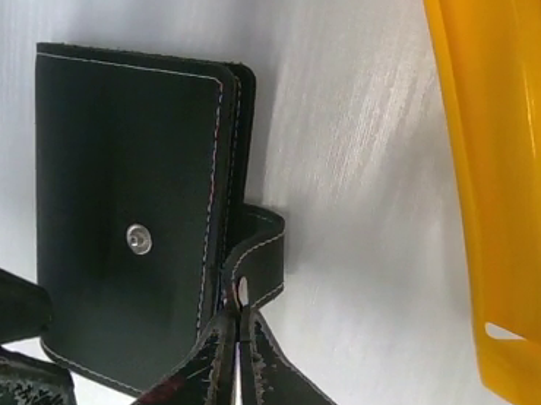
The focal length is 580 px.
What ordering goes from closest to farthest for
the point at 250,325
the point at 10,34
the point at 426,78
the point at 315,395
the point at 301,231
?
the point at 315,395, the point at 250,325, the point at 426,78, the point at 301,231, the point at 10,34

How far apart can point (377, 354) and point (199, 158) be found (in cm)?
8.0

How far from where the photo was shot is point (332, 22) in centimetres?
16.0

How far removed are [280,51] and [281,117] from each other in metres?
0.018

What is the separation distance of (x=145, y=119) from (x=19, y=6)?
0.070m

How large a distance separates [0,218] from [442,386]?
0.566 ft

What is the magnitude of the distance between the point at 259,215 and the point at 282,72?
0.042m

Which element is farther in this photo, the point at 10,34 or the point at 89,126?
the point at 10,34

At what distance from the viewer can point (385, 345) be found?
0.565ft

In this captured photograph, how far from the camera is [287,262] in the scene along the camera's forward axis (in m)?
0.179

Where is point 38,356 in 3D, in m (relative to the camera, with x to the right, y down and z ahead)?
(-0.095, 0.063, 0.228)

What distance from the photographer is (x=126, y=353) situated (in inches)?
7.55

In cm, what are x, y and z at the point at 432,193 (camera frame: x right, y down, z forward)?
(4.4, -0.2, 15.9)

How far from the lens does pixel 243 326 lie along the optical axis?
0.419 ft

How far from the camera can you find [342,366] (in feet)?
0.587

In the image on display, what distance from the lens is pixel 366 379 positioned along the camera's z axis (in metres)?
0.177

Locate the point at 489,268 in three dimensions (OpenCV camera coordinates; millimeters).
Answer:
(48, 14, 125)

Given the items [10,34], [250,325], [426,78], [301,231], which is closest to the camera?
[250,325]

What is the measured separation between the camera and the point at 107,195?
18.2cm

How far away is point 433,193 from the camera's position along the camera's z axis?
159 mm

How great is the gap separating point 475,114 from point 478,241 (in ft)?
0.090

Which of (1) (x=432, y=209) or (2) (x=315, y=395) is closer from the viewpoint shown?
(2) (x=315, y=395)

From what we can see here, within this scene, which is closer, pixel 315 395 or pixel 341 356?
pixel 315 395
